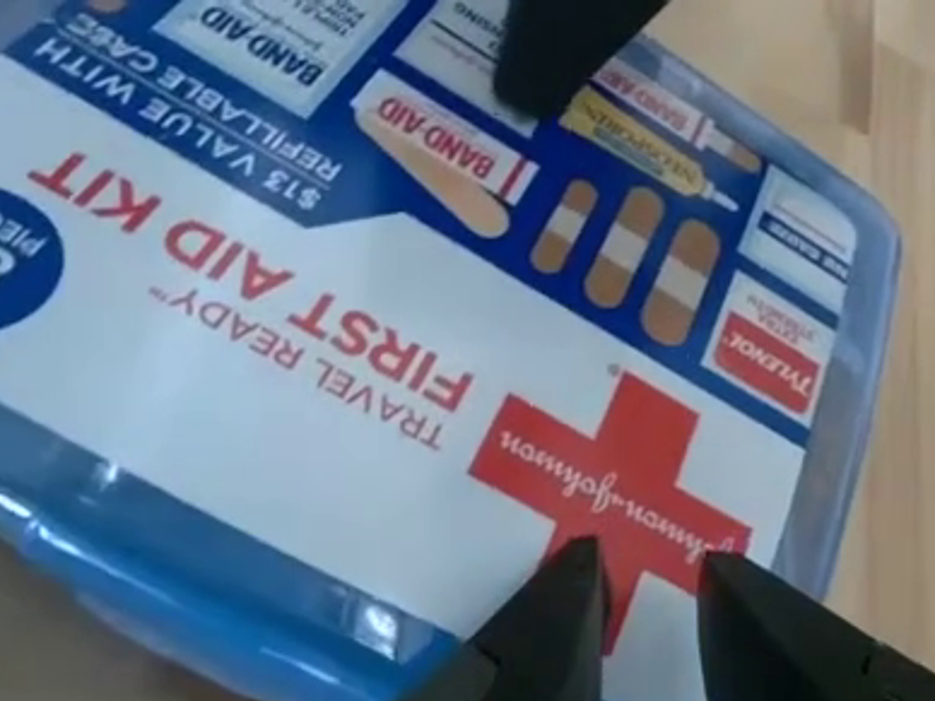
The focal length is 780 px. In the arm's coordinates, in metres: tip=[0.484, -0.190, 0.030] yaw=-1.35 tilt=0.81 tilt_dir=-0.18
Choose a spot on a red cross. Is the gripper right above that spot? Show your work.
Red cross: at (618, 490)
Going straight down, the gripper lands at: (639, 583)
Error right in the image: about -0.003 m
Error up in the image: about 0.014 m
Image right, in the arm's axes = (cos(yaw), sin(yaw)) = (cos(-1.35), sin(-1.35)) = (0.219, -0.976)
Image up, in the arm's axes = (-sin(yaw), cos(yaw)) = (0.976, 0.219)
Move = error right * image right + error up * image up = -0.003 * (0.219, -0.976) + 0.014 * (0.976, 0.219) = (0.013, 0.006) m
New position = tip + move = (0.484, -0.190) + (0.013, 0.006) = (0.497, -0.184) m
Length of the move = sqrt(0.013^2 + 0.006^2) = 0.014 m
Lined up (within 0.02 m)? 0.014 < 0.02, so yes
